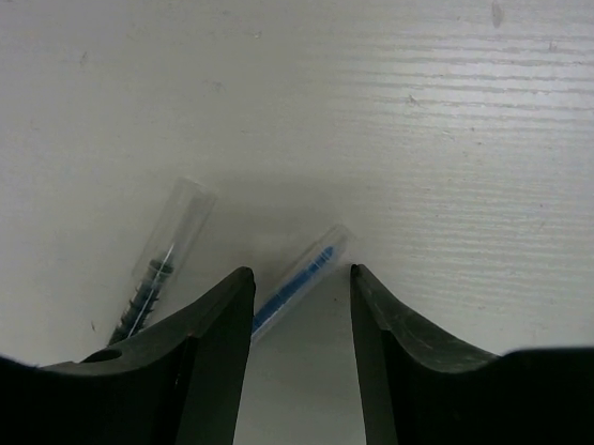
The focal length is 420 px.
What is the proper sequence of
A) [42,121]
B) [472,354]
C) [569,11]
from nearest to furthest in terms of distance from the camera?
[472,354] < [569,11] < [42,121]

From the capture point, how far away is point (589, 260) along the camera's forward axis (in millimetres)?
138

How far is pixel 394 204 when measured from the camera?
14.6cm

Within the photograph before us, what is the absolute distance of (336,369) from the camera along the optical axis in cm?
15.7

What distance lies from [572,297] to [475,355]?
9.6 cm

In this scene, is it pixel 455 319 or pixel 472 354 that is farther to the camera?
pixel 455 319

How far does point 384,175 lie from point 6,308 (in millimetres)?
158

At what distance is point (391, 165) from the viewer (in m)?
0.144

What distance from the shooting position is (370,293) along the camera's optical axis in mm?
112

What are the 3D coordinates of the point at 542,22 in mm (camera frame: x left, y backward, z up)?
(-79, -131, 64)

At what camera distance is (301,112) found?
0.479ft

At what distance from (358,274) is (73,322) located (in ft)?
0.383

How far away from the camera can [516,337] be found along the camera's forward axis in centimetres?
14.5

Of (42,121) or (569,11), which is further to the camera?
(42,121)

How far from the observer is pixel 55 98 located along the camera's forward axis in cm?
15.9

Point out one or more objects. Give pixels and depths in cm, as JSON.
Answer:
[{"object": "blue pen", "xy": [315, 258], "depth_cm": 15.2}]

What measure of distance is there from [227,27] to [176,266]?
88mm

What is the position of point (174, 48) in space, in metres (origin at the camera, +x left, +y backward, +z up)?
(0.043, -0.150, 0.061)
